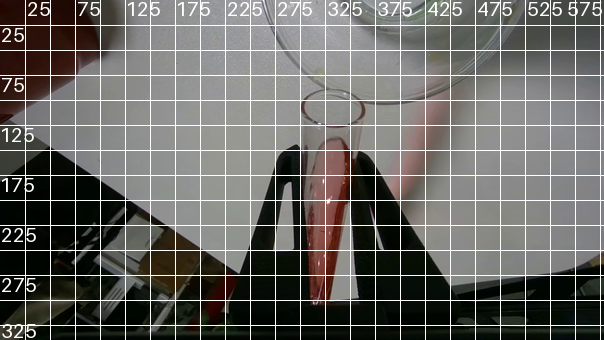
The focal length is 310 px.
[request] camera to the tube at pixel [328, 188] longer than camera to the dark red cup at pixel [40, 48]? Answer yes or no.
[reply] No.
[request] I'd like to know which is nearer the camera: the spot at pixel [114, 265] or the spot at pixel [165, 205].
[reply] Should be the spot at pixel [165, 205].
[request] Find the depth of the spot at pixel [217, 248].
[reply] Approximately 44.8cm.
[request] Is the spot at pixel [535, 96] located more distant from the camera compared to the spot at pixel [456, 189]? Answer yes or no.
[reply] No.
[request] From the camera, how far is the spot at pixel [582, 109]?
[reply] Roughly 14.0cm.
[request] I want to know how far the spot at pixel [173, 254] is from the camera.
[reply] Depth: 218.6cm.
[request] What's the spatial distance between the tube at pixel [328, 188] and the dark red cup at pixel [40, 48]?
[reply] Best guess: 21.0cm.
